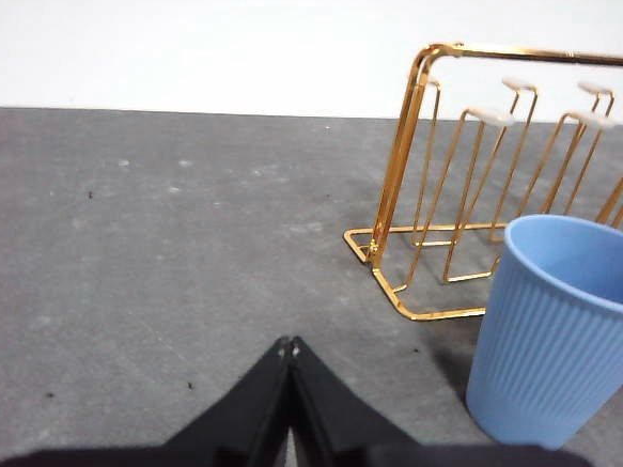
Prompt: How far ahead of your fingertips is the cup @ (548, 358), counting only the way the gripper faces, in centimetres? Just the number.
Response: 7.7

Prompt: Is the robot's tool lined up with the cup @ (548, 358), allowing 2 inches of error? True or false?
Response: false

